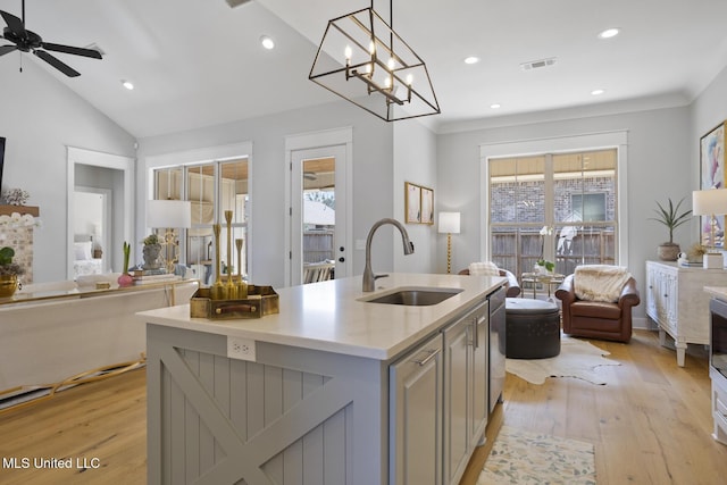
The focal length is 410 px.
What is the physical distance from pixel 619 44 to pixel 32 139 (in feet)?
23.3

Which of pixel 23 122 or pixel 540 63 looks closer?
pixel 540 63

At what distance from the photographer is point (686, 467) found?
6.92 feet

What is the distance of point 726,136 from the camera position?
3719 millimetres

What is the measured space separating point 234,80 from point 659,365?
547cm

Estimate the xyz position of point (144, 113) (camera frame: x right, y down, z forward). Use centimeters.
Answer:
(-334, -198, 623)

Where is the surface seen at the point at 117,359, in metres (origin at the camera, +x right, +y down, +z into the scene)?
(-2.08, 0.99, 3.45)

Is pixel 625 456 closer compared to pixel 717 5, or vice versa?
pixel 625 456

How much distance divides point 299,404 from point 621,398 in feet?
9.24

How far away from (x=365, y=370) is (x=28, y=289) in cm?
337

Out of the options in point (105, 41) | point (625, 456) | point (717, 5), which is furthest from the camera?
point (105, 41)

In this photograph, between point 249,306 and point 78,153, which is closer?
point 249,306

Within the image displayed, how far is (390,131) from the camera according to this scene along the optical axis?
4695mm

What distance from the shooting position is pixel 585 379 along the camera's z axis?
3.37 m

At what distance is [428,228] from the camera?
5871 mm

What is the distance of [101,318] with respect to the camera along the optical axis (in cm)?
330

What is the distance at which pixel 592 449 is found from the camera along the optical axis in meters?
2.30

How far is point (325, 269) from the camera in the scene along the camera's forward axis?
5.16 m

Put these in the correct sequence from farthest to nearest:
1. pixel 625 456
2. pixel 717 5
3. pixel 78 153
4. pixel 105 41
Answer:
pixel 78 153
pixel 105 41
pixel 717 5
pixel 625 456

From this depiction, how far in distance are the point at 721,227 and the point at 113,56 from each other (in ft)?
23.0

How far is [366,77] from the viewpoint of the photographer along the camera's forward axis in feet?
6.41

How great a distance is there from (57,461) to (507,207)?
555 centimetres

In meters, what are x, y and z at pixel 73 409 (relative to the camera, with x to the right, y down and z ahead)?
(-1.98, 1.14, 2.79)
